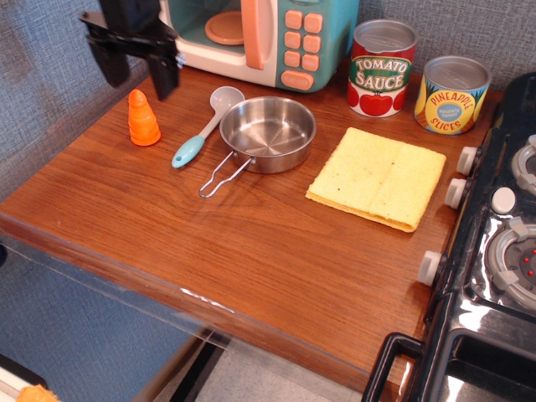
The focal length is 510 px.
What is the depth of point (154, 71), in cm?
44.5
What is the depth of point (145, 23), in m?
0.441
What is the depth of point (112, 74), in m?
0.483
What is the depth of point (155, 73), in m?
0.446
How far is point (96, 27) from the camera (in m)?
0.448
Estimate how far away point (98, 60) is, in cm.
47.2
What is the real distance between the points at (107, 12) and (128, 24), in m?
0.020
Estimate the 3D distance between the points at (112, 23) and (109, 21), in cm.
0.3
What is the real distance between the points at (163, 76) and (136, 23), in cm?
4.8
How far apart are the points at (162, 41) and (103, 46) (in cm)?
7.2
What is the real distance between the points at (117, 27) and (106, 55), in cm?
4.4
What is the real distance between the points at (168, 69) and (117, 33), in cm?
5.1
